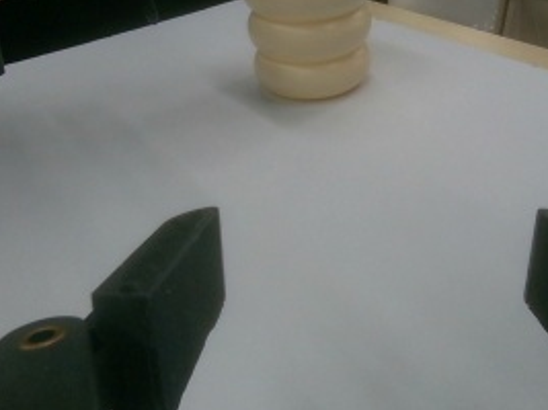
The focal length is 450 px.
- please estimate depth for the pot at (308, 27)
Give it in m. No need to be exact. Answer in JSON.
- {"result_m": 0.34}
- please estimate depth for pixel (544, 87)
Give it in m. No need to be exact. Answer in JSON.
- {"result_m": 0.35}
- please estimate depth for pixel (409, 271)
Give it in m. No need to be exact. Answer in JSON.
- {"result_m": 0.23}
